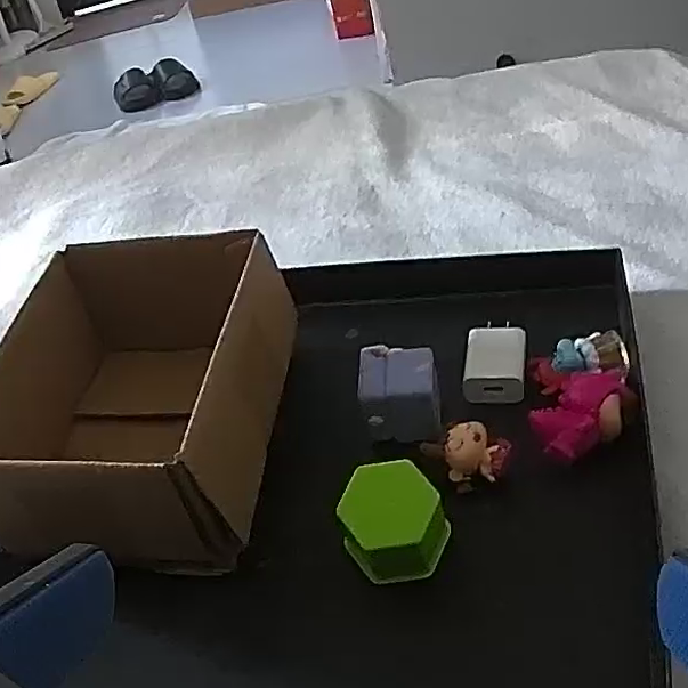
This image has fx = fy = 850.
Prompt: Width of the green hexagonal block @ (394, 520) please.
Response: about 4.8 cm

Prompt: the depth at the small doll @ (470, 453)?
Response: about 44.0 cm

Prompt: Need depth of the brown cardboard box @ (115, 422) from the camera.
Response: about 52.8 cm

